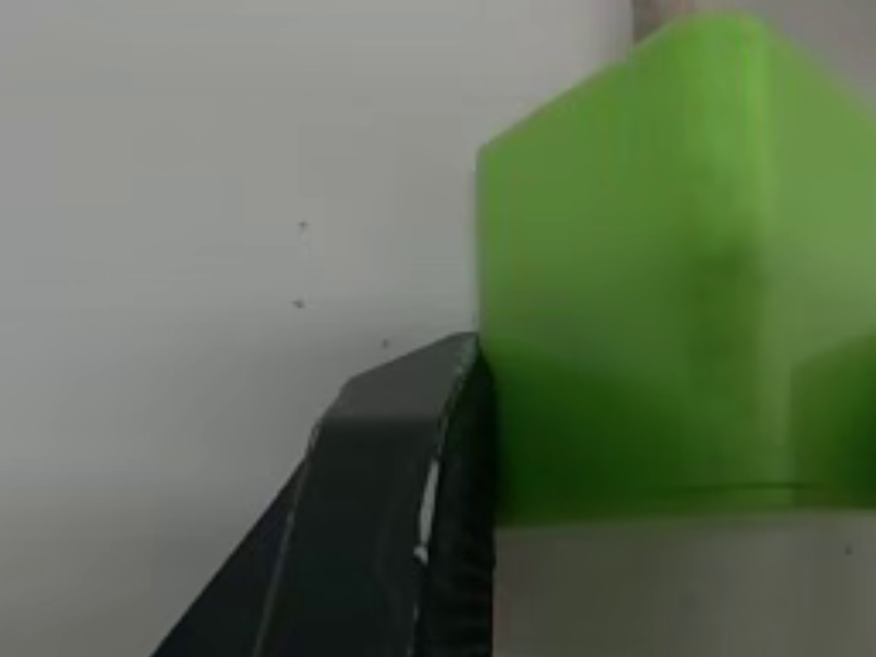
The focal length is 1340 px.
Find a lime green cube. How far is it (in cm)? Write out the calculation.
Position in the image: (696, 272)
Opposite edges: (686, 22), (705, 511)
Size in pixels = √((705 − 686)² + (511 − 22)²) = 489 px
True size ≈ 3.1 cm
Depth = focal length × true size ÷ size in pixels = 1340 × 3.1 ÷ 489 = 8.5 cm
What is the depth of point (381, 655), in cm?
6.3
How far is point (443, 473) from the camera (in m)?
0.075
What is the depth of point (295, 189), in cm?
10.8
